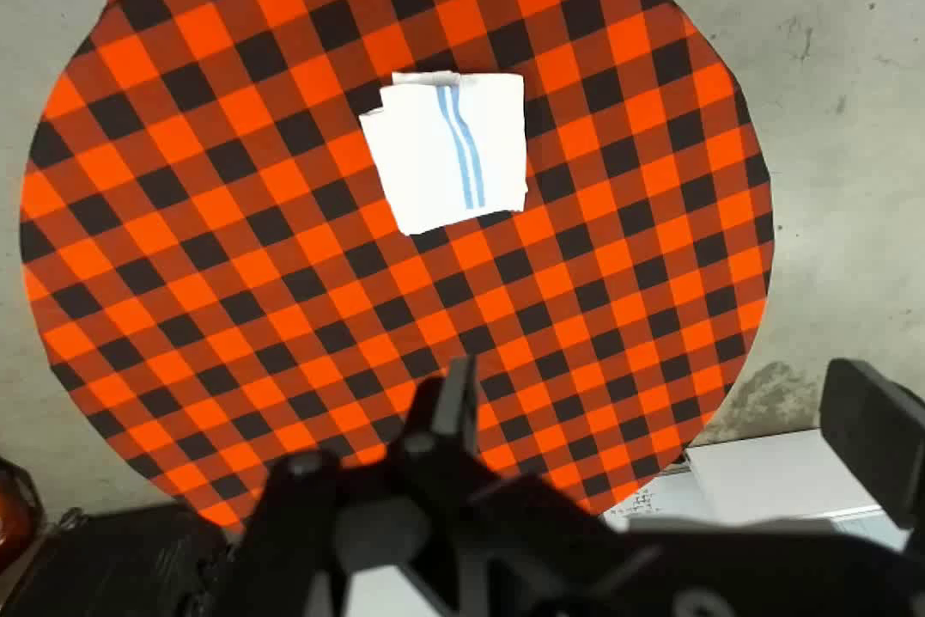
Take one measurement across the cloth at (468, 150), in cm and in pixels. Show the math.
Actual size ~ 16.6 cm
Edge pixels: (372, 154), (525, 149)
Size in pixels = sqrt((525 - 372)**2 + (154 - 149)**2) = 153 px
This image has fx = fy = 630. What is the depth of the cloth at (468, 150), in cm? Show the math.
Distance from the camera = focal length * actual size / size in pixels = 630 * 16.6 / 153 = 68.4 cm
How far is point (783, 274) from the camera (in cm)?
172.7
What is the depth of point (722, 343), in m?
0.888
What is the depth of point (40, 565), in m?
1.689
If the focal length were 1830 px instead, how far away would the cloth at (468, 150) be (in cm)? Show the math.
Distance from the camera = focal length * actual size / size in pixels = 1830 * 16.6 / 153 = 198.5 cm
